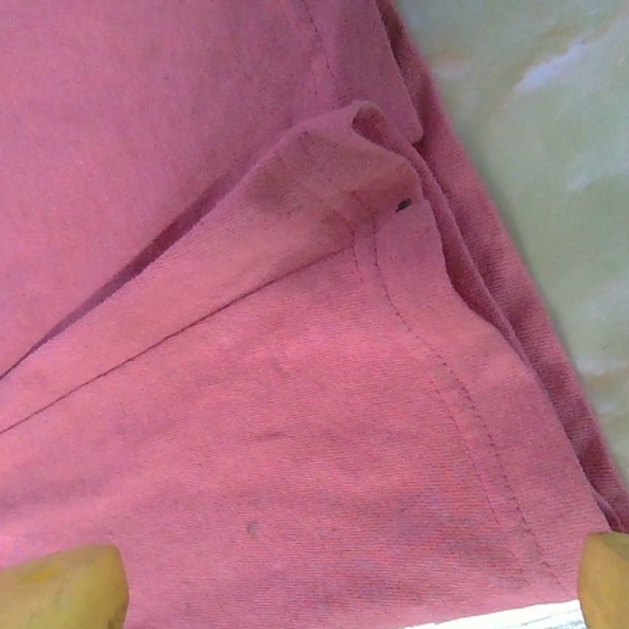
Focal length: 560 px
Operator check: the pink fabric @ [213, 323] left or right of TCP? Should be left.
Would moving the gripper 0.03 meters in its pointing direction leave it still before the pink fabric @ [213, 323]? Yes.
